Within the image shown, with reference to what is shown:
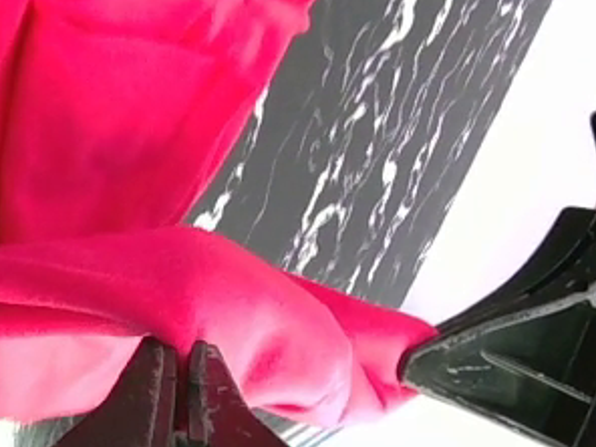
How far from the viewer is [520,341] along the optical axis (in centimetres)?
31.9

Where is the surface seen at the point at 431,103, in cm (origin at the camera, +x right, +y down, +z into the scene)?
(9.6, -8.7, 59.3)

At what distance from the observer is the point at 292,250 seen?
0.53 m

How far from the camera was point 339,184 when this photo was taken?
1.760 ft

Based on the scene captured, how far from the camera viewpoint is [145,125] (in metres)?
0.33

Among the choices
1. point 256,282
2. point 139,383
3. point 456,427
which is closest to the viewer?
point 139,383

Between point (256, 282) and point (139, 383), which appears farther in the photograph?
point (256, 282)

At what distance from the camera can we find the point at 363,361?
30.0 cm

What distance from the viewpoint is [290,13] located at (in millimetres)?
356

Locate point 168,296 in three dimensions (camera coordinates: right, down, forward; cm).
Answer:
(-2.6, 1.5, 15.6)

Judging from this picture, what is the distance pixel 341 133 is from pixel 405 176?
144 millimetres

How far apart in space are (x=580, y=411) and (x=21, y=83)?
9.72 inches

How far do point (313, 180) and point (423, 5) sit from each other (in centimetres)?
12.6

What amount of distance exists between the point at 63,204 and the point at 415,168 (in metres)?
0.39

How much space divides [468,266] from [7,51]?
63.5cm

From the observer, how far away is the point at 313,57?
1.388 ft

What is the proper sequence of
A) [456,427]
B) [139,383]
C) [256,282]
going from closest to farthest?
[139,383] < [256,282] < [456,427]

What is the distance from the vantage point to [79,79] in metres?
0.28

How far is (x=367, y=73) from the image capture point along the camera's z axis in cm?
48.6

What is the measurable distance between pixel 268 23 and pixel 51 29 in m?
0.12

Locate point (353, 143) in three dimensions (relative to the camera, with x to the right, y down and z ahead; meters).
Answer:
(0.034, -0.051, 0.522)

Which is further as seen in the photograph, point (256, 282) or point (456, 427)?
point (456, 427)

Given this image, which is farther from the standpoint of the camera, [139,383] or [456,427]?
[456,427]
